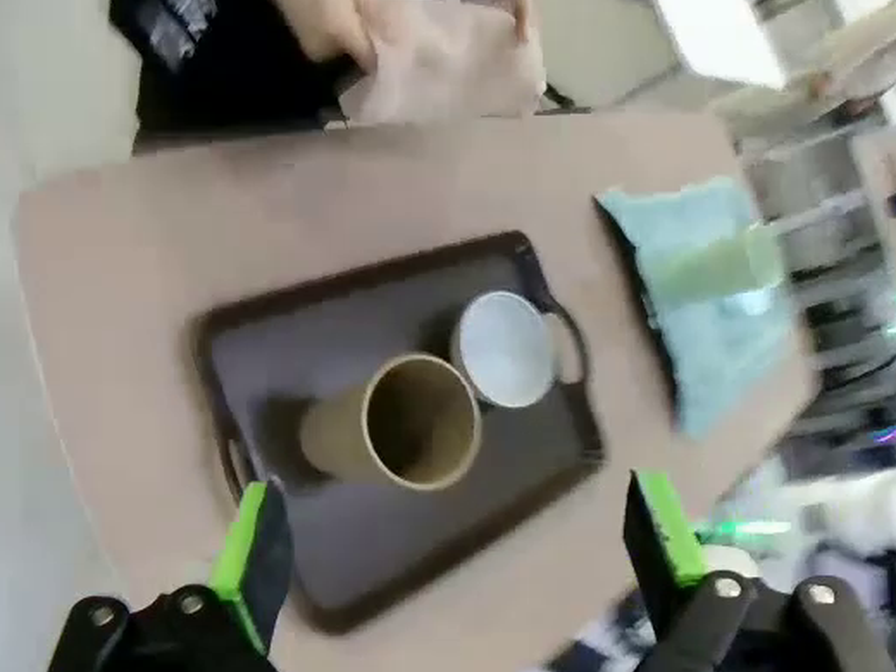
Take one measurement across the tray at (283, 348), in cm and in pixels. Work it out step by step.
Actual span ≈ 29.1 cm
Opposite edges: (330, 277), (482, 546)
Span in pixels = sqrt((482 - 330)^2 + (546 - 277)^2) = 309 px
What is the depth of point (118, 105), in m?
1.205
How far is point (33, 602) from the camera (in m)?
0.869
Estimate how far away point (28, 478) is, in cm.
93.5
